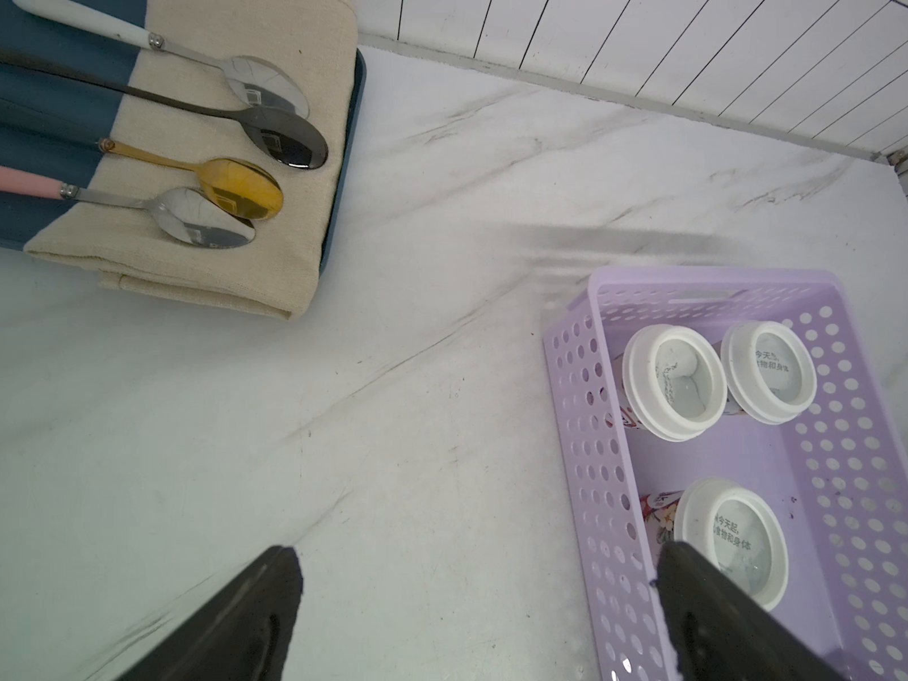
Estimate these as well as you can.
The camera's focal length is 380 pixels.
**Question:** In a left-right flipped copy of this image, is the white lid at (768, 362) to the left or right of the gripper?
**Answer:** Left

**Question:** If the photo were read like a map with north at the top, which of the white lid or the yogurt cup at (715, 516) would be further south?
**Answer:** The yogurt cup

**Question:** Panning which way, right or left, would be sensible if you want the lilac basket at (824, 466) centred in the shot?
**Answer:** Right

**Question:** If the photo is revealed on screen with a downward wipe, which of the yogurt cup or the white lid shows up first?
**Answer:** The white lid

